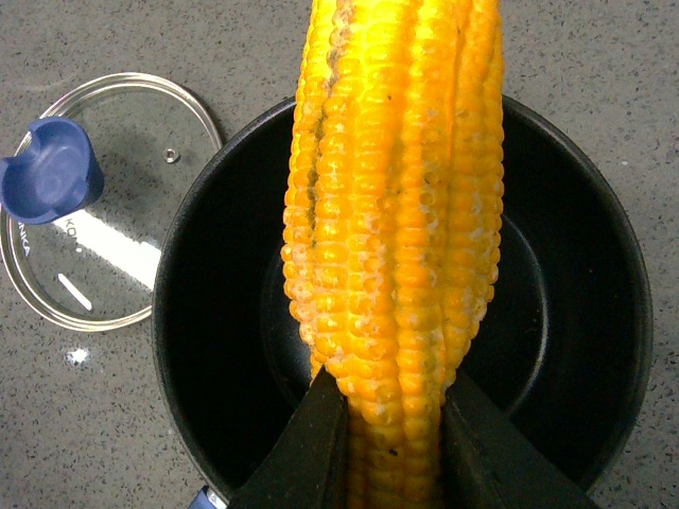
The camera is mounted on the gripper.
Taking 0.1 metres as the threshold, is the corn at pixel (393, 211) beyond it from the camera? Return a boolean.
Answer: false
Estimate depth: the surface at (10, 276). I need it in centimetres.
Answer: 27.0 centimetres
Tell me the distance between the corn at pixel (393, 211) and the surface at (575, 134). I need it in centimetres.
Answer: 18.5 centimetres
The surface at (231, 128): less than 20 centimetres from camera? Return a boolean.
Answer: false
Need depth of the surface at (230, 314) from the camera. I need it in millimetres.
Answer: 205 millimetres
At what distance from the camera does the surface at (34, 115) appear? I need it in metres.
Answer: 0.304 metres
